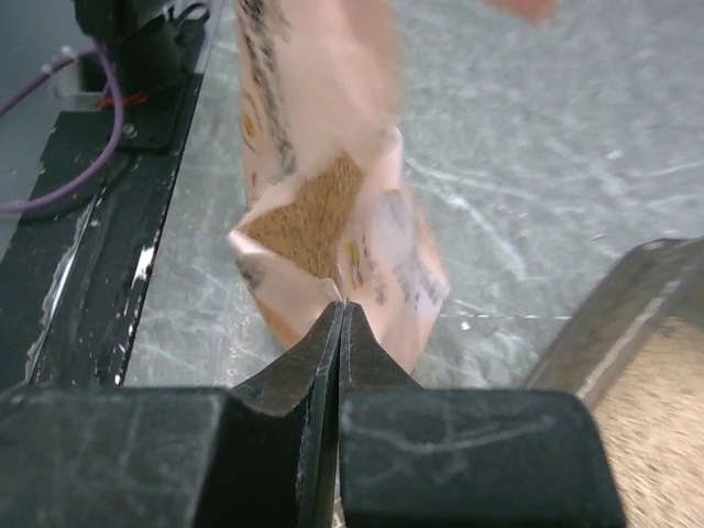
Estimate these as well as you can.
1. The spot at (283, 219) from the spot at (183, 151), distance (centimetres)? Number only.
30
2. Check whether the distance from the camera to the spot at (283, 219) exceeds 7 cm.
Yes
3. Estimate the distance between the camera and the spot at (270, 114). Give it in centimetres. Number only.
16
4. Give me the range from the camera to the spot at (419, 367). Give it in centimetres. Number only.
33
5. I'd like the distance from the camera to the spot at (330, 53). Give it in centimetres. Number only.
15
